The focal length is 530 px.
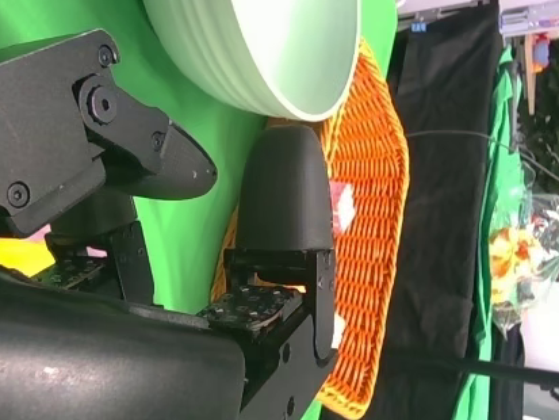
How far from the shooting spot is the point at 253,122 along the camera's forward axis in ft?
1.451

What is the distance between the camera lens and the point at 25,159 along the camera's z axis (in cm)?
9.6

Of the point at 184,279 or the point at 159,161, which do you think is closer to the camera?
the point at 159,161

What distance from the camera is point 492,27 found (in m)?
1.194

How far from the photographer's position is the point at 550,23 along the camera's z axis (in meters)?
1.245

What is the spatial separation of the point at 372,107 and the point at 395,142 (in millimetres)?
57

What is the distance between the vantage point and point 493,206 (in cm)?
103.8

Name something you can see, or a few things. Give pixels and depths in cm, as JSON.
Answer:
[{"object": "basket", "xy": [368, 216], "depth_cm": 54.6}, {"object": "bowl", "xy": [219, 12], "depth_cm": 25.8}]

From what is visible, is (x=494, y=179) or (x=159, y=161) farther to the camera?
(x=494, y=179)

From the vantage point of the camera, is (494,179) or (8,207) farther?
(494,179)

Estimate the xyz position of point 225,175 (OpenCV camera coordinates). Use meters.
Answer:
(-0.042, -0.026, 0.401)

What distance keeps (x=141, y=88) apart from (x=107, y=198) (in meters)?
0.183

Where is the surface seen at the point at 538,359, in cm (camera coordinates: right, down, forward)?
(89.9, 52.2, 184.9)

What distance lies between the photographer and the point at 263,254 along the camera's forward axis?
0.150m

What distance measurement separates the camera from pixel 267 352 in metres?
0.132

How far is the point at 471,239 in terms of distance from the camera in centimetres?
98.6

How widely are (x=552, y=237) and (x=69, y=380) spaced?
3.579 ft

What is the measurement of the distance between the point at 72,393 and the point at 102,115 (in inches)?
2.52
